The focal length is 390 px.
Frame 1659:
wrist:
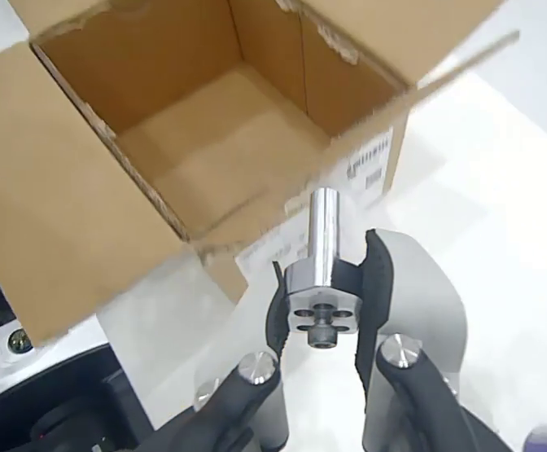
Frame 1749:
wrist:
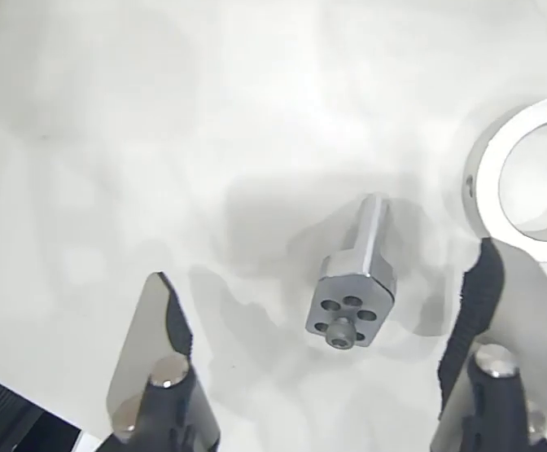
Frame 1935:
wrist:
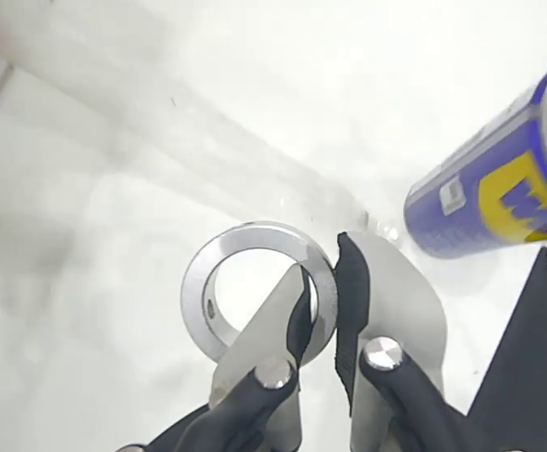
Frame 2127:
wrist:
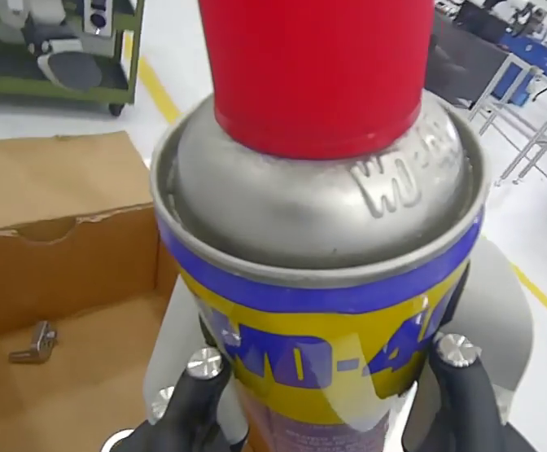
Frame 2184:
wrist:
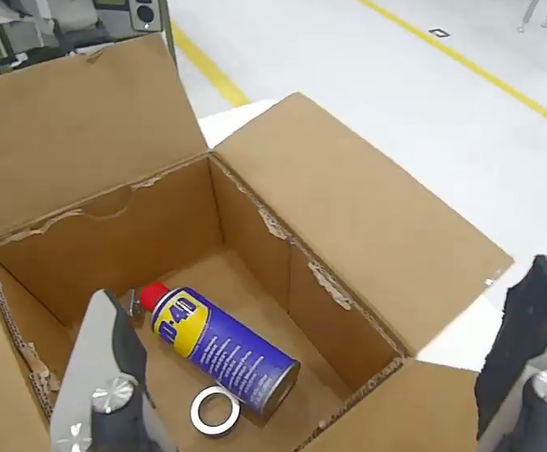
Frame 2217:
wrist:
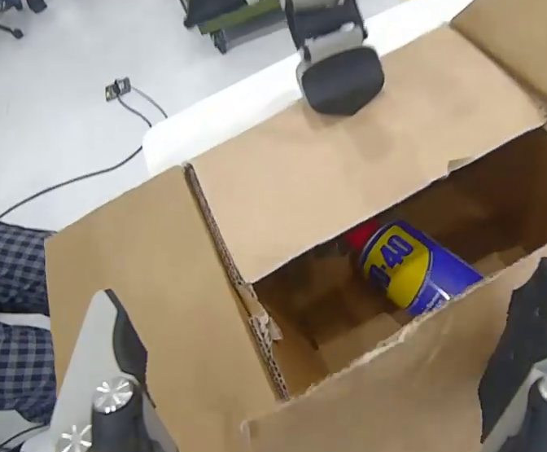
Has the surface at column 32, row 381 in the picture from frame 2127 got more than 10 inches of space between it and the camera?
Yes.
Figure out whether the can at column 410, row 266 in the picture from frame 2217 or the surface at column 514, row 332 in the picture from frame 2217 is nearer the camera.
The surface at column 514, row 332 in the picture from frame 2217.
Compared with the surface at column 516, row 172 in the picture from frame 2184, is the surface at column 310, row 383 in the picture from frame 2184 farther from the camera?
No.
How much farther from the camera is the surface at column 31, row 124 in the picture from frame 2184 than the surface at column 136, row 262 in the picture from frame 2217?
4.3 inches.
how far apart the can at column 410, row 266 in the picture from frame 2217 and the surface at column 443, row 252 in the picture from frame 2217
1.2 inches.
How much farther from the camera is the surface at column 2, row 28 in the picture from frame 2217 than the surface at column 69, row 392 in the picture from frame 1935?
80.3 inches.
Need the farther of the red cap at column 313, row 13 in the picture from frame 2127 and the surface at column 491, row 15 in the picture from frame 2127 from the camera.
The surface at column 491, row 15 in the picture from frame 2127.
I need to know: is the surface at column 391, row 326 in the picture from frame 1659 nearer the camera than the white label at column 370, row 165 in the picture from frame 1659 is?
Yes.
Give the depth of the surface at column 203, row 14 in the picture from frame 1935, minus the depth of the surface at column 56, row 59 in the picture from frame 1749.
6.3 inches.
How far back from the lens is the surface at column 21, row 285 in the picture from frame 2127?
17.1 inches.
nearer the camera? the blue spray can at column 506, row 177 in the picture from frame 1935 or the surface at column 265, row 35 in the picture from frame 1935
The blue spray can at column 506, row 177 in the picture from frame 1935.
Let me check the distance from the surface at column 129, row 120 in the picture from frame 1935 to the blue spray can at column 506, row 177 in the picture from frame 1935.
9.9 inches.
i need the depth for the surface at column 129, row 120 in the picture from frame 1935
11.6 inches.
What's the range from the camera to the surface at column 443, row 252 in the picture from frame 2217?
11.6 inches.
